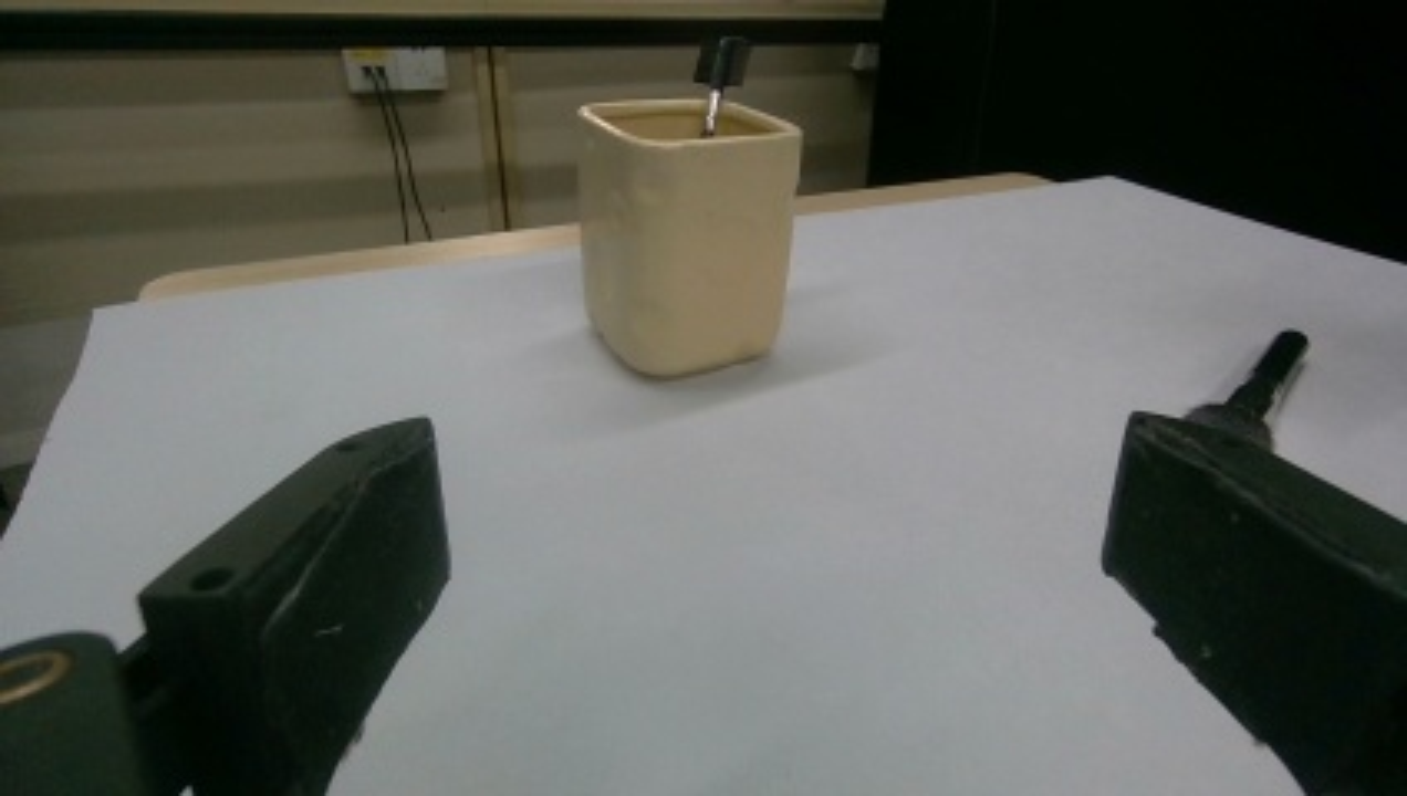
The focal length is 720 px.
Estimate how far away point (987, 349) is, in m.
0.379
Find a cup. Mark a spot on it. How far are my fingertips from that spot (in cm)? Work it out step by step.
Where the fingertips would meet: at (766, 445), depth ≈ 11.4 cm
Cup: at (685, 197), depth ≈ 28.4 cm
Forward = object depth - fingertip depth = 28.4 - 11.4 = 17.0 cm
Right of the fingertips ≈ -1.8 cm
Down from the fingertips ≈ -8.7 cm
Straight-line distance = √(forward² + right² + down²) = √(17.0² + (-1.8)² + (-8.7)²) = 19.2 cm
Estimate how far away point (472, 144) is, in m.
1.420
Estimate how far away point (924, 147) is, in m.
1.484
